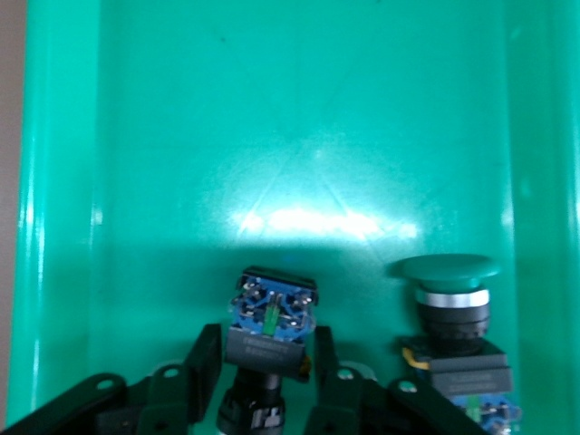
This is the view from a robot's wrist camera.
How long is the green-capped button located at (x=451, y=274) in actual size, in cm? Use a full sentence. Measured along its longest side, the green-capped button located at (x=451, y=274) is about 4.2 cm.
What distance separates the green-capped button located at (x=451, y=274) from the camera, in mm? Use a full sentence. In this image, the depth of the green-capped button located at (x=451, y=274) is roughly 149 mm.
